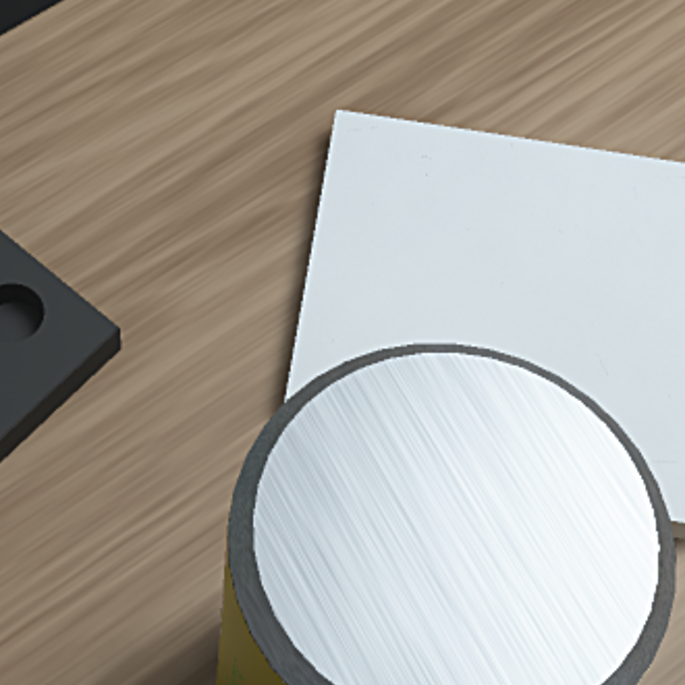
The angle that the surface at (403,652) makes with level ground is 0 deg.
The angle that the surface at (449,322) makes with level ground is 0 deg.
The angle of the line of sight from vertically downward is 29 deg.
